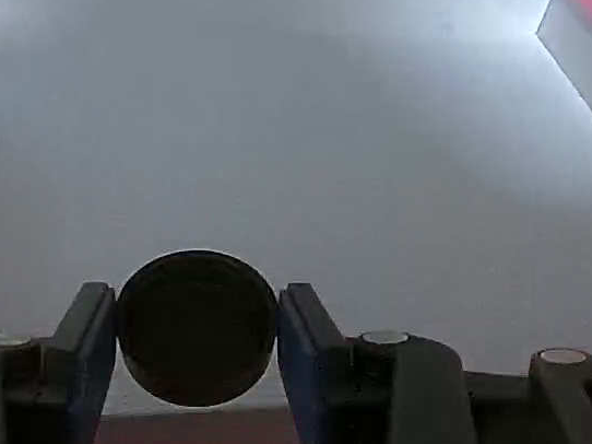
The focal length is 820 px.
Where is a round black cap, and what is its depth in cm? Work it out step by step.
Location: (198, 342)
Edges: (197, 249), (197, 408)
Size in the image = 408 − 249 = 159 px
True size ≈ 3.2 cm
Distance = focal length × true size ÷ size in the image = 820 × 3.2 ÷ 159 = 16.5 cm
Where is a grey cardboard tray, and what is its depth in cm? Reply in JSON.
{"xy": [316, 184], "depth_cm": 30.1}
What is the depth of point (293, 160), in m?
0.310
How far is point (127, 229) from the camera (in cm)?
27.2
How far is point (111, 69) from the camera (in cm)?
33.9
